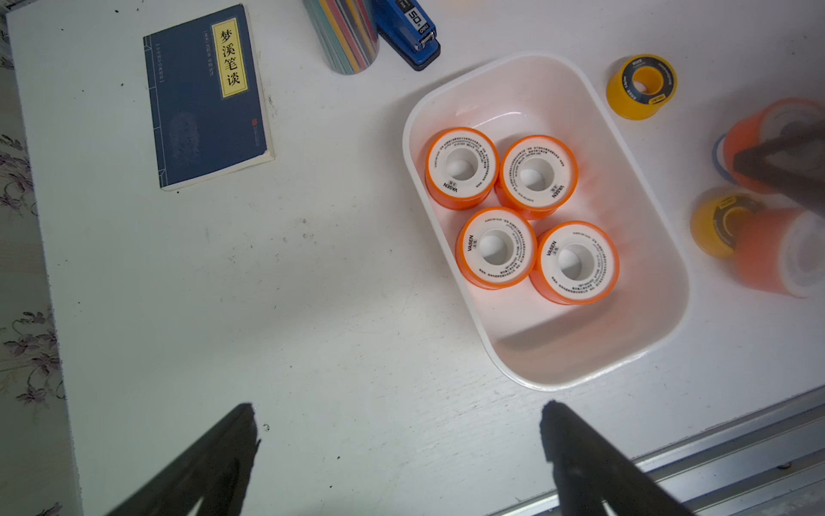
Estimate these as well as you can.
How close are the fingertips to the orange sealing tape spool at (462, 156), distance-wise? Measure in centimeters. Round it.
24 centimeters
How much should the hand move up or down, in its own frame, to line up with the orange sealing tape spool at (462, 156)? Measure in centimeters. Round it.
up 4 centimeters
